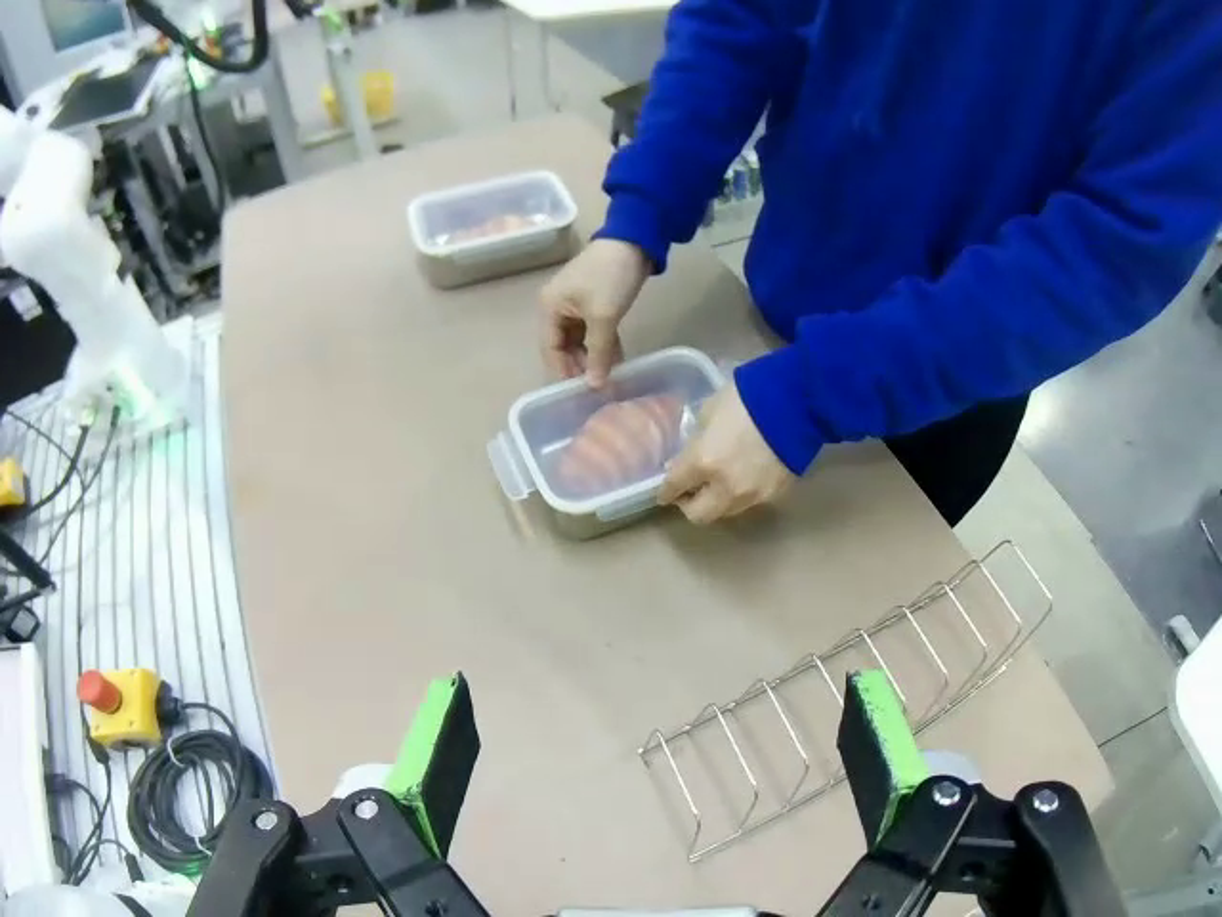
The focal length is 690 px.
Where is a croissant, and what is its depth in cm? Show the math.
Position in the image: (625, 440)
Opposite edges: (558, 465), (679, 424)
Size in pixels = √((679 - 558)² + (465 - 424)²) = 128 px
Real size ≈ 11.4 cm
Depth = focal length × real size / size in pixels = 690 × 11.4 / 128 = 61.5 cm
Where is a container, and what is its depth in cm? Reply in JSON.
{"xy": [499, 228], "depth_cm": 76.9}
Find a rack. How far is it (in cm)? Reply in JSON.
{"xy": [745, 755], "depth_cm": 46.5}
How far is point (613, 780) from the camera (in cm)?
45.6
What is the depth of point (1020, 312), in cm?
39.9
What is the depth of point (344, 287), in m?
0.780
